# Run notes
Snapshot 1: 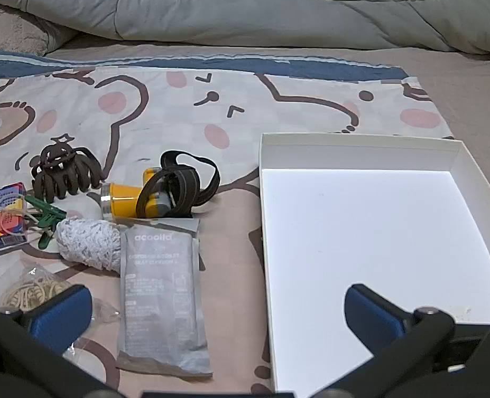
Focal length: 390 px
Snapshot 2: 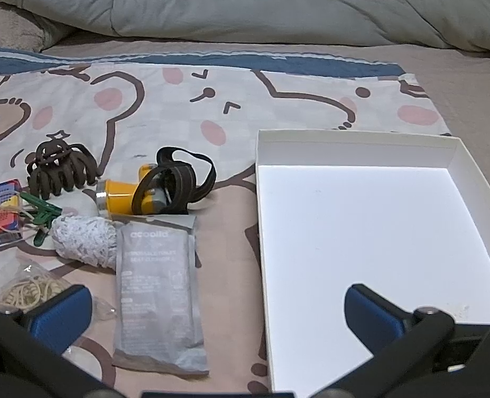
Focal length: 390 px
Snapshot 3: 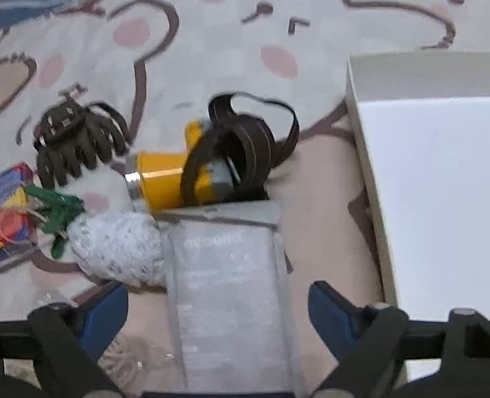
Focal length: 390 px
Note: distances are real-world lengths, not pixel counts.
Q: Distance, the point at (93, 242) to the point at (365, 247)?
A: 175 mm
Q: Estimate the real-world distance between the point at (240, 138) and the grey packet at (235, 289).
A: 88 mm
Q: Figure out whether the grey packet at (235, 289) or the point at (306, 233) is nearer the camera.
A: the grey packet at (235, 289)
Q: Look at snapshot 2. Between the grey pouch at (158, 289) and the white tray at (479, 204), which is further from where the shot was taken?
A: the white tray
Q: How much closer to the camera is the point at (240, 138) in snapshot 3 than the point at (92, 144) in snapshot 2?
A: 246 mm
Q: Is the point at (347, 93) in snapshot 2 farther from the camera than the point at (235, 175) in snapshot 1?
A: yes
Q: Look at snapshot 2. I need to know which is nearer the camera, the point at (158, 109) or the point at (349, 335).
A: the point at (349, 335)
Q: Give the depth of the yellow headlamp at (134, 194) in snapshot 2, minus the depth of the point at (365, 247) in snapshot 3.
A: 111 mm
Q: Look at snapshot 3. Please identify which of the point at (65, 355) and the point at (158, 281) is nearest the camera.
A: the point at (65, 355)
